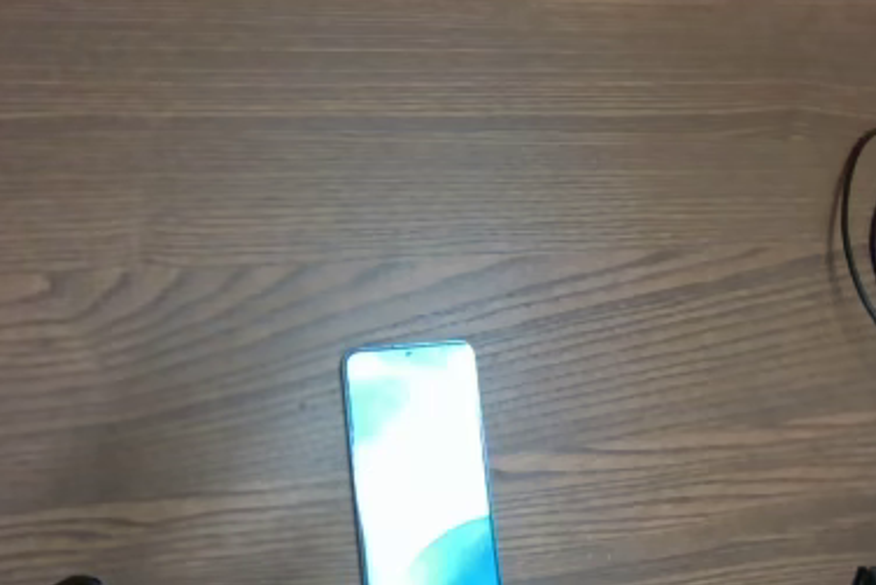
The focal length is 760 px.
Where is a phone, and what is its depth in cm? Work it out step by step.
Position in the image: (420, 464)
Edges: (356, 495), (488, 481)
Size in pixels = sqrt((488 - 356)^2 + (495 - 481)^2) = 133 px
Physical size: about 7.4 cm
Distance = focal length * physical size / size in pixels = 760 * 7.4 / 133 = 42.3 cm
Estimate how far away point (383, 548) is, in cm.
41.2
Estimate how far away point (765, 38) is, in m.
0.550
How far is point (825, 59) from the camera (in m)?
0.562
